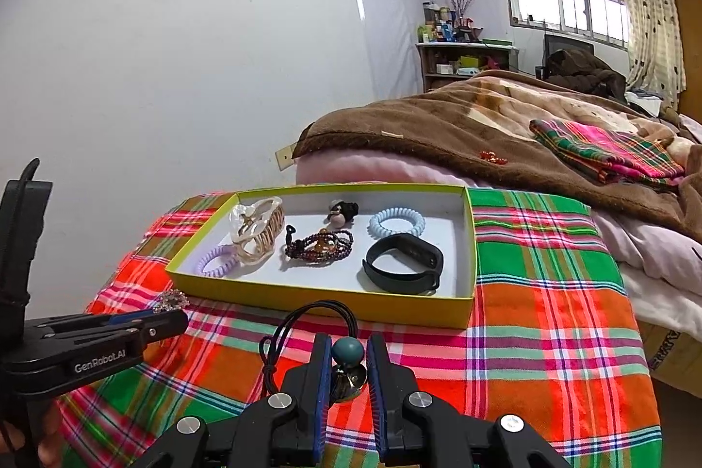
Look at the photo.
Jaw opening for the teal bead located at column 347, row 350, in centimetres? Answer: 1.2 centimetres
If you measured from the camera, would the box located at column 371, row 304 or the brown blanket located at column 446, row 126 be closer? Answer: the box
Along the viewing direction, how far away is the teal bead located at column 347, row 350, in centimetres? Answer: 11.3 centimetres
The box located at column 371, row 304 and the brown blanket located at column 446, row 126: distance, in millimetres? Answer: 463 millimetres
